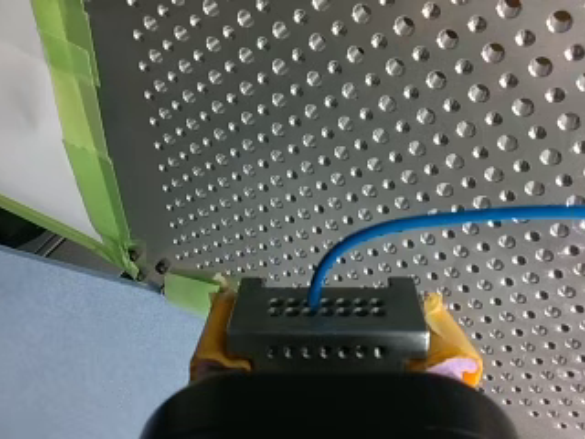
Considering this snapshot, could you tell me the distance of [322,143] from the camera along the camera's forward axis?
0.310 m

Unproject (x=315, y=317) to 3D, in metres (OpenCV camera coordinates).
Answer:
(0.005, 0.021, 0.115)

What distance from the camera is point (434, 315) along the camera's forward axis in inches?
4.89

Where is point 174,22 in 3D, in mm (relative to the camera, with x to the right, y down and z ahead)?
(-63, -106, 303)

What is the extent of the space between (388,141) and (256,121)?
0.080m

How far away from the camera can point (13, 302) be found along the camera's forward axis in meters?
0.587

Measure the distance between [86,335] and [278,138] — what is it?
379 millimetres

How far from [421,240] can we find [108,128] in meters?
0.229

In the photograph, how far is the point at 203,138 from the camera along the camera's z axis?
1.162 ft

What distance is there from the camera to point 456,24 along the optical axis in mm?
232

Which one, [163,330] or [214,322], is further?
[163,330]

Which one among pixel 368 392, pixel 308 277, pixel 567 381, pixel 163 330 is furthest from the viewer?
pixel 163 330

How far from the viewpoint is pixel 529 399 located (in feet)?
1.256

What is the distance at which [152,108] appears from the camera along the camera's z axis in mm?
359

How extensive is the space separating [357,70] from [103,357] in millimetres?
471

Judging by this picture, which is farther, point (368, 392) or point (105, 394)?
point (105, 394)

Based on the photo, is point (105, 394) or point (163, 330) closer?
point (163, 330)

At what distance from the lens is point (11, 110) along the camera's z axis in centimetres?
43.9

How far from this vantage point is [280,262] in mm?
410

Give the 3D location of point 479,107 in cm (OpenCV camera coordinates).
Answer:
(8.6, -5.2, 25.1)

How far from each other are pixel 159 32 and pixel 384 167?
0.145m

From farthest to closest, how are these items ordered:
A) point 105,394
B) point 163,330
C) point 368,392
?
point 105,394 → point 163,330 → point 368,392

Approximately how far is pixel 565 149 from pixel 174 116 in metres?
0.227
